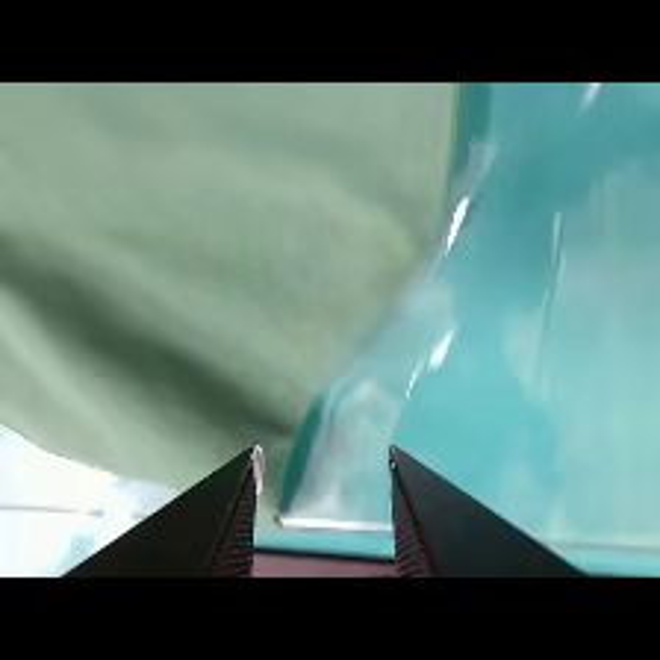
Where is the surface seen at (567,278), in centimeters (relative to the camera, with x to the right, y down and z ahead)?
(9.3, -2.9, 22.3)

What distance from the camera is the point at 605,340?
0.776ft

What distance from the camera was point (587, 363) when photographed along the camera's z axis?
0.800ft

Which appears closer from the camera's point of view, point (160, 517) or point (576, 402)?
point (160, 517)

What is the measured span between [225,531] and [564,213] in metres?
0.148

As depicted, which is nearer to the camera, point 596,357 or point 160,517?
point 160,517

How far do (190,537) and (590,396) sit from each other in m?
0.190

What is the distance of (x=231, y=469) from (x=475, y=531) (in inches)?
2.24

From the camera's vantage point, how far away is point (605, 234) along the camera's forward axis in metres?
0.211

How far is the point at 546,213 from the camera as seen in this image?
0.688 feet

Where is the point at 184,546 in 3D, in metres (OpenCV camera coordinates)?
(-0.017, 0.030, 0.113)

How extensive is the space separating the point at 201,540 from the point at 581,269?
0.534ft

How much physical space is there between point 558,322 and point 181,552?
0.173m

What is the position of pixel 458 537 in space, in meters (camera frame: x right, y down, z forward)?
(0.029, 0.029, 0.114)

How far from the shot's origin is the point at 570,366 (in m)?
0.247

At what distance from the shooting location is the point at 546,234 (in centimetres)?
21.4

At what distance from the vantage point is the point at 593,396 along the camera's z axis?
0.254m

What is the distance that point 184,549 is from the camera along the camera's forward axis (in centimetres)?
11.2

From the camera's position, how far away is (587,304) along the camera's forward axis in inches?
8.98

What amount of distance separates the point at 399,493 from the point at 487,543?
0.035 metres
